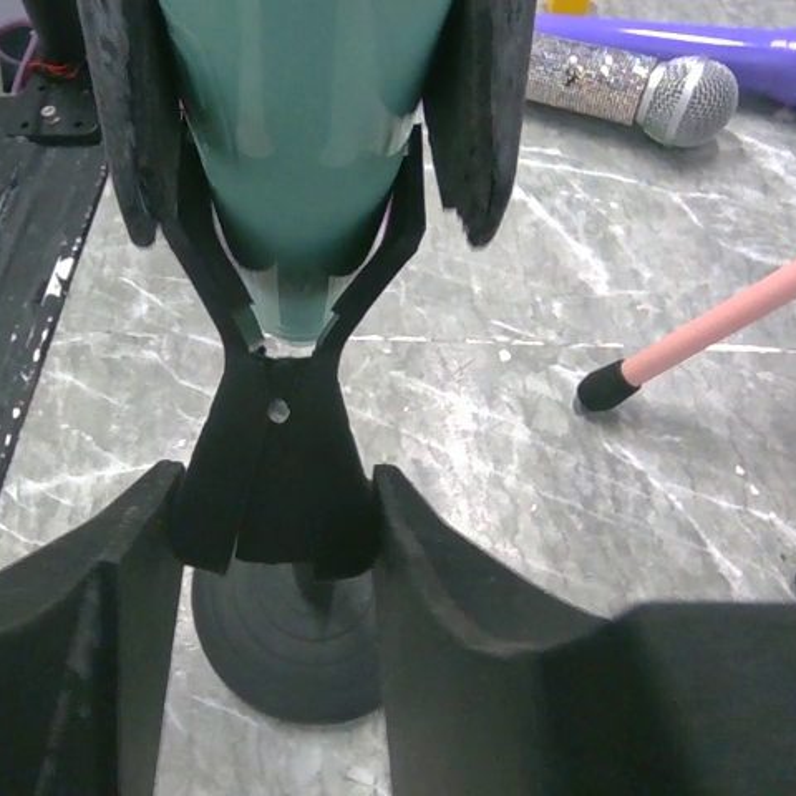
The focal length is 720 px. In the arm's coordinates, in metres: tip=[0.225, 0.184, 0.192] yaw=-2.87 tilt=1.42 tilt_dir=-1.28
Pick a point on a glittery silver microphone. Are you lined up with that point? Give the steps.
Glittery silver microphone: at (621, 87)
Spot straight below the gripper: (277, 485)
Gap right in the image ≈ 0.176 m
Gap up in the image ≈ 0.314 m
Image right, in the arm's axes = (cos(yaw), sin(yaw)) = (cos(-2.87), sin(-2.87)) = (-0.963, -0.268)
Image up, in the arm's axes = (-sin(yaw), cos(yaw)) = (0.268, -0.963)
Move = gap right * image right + gap up * image up = 0.176 * (-0.963, -0.268) + 0.314 * (0.268, -0.963) = (-0.085, -0.350) m
Target = tip + move = (0.225, 0.184) + (-0.085, -0.350) = (0.140, -0.166) m
Length of the move = sqrt((-0.085)^2 + (-0.350)^2) = 0.360 m
Lined up (within 0.02 m)? 0.360 >= 0.02, so no
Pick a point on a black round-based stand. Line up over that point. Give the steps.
Black round-based stand: at (284, 626)
Spot straight below the gripper: (277, 485)
Gap right in the image ≈ -0.023 m
Gap up in the image ≈ 0.015 m, ignoring height (the point only appears below the landing spot because of the viewpoint)
Image right, in the arm's axes = (cos(yaw), sin(yaw)) = (cos(-2.87), sin(-2.87)) = (-0.963, -0.268)
Image up, in the arm's axes = (-sin(yaw), cos(yaw)) = (0.268, -0.963)
Move = gap right * image right + gap up * image up = -0.023 * (-0.963, -0.268) + 0.015 * (0.268, -0.963) = (0.026, -0.008) m
Target = tip + move = (0.225, 0.184) + (0.026, -0.008) = (0.251, 0.176) m
Length of the move = sqrt(0.026^2 + (-0.008)^2) = 0.027 m
Lined up to begin with (within 0.02 m)? 0.027 >= 0.02, so no
